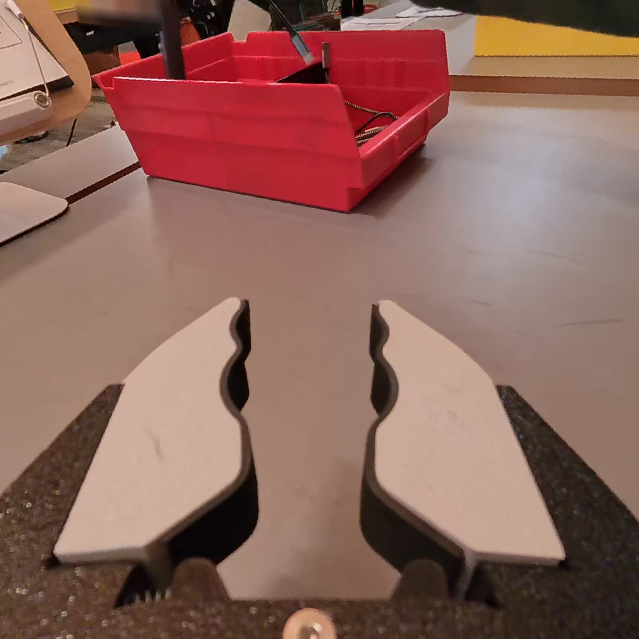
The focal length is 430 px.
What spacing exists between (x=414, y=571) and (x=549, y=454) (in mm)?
35

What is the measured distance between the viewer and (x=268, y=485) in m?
0.194

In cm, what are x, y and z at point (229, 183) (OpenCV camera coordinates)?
(-8.9, -13.4, 43.9)

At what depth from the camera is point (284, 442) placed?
0.210 meters

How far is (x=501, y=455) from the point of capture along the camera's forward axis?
0.075 metres

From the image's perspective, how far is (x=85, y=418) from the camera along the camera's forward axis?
0.268 ft

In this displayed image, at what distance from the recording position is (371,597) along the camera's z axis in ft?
0.509

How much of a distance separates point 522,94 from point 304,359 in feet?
1.816

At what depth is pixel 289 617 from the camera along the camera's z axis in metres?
0.049

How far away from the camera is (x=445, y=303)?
28.3 centimetres

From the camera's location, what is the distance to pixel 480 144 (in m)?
0.484

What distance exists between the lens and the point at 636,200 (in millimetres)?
360

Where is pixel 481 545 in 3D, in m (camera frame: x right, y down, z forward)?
(0.023, 0.033, 0.061)

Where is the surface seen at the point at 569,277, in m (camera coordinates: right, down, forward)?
(0.166, -0.026, 0.292)
